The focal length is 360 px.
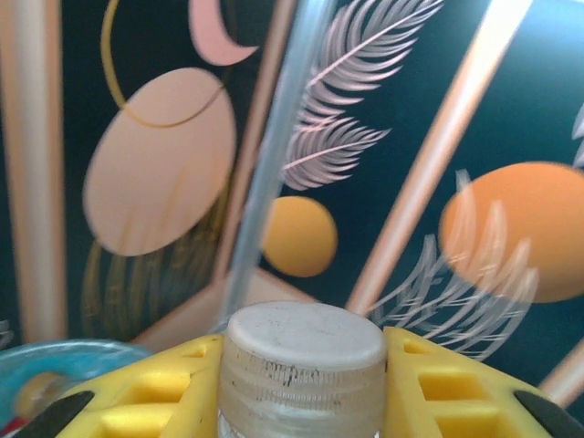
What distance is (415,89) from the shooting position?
21.70 inches

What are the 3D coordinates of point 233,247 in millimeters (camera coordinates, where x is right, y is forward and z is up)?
(-118, 746, -55)

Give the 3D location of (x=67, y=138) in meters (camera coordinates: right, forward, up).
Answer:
(-0.198, 0.319, 0.074)

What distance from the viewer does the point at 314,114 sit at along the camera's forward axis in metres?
0.636

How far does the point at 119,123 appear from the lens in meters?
0.360

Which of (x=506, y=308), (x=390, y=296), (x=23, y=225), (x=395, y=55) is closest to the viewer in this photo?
(x=23, y=225)

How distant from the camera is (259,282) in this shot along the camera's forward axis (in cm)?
81.9

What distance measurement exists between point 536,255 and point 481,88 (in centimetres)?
26.7

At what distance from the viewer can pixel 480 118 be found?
525 millimetres

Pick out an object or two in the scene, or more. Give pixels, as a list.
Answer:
- white-capped clear bottle (306, 351)

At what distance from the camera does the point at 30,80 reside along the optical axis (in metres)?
0.270

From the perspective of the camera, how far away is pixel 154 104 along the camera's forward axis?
1.277 feet

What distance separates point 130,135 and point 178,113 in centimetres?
7.0

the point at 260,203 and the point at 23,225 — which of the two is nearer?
the point at 23,225

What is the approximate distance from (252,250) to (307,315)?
27.34 inches

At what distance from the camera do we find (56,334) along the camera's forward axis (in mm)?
413

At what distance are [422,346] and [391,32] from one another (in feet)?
1.873

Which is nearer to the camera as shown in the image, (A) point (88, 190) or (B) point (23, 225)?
(B) point (23, 225)
